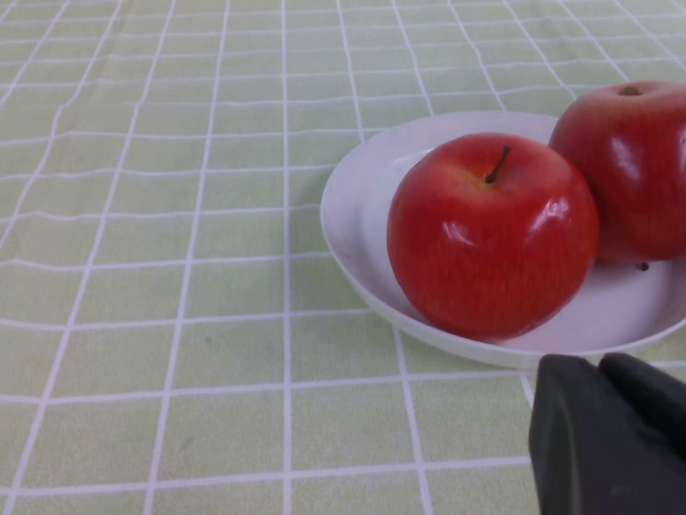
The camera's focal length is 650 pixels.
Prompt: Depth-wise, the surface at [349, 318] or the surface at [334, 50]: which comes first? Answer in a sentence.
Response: The nearer to the camera, of the surface at [349, 318] and the surface at [334, 50], is the surface at [349, 318].

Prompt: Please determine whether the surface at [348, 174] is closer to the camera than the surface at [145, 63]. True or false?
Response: True

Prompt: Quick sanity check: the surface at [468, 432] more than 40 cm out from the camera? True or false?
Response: False

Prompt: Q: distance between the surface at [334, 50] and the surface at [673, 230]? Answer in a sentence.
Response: Measured in 3D, the distance from the surface at [334, 50] to the surface at [673, 230] is 31.7 cm.

